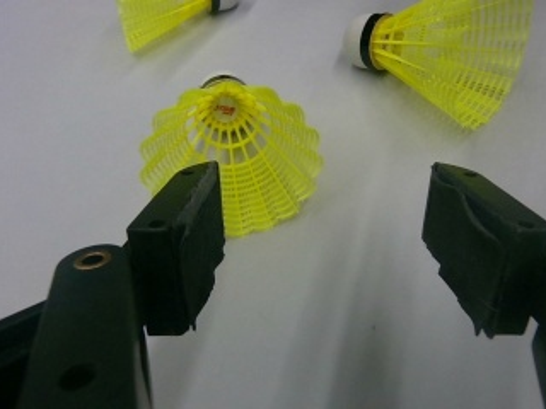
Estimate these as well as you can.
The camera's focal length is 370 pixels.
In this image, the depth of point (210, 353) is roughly 5.3in.
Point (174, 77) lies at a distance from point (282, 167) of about 4.3in.
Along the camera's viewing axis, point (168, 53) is 9.6in out.
